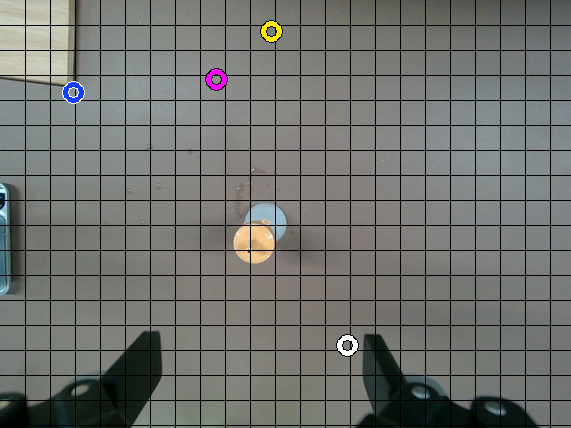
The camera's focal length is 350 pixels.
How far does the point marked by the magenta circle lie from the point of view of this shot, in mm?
That's 565 mm.

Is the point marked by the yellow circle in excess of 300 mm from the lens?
yes

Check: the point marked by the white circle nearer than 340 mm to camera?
no

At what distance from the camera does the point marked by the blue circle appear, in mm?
Approximately 576 mm.

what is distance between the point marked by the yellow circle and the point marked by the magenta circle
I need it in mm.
117 mm

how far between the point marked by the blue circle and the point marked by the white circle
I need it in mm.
Around 648 mm, point to point.

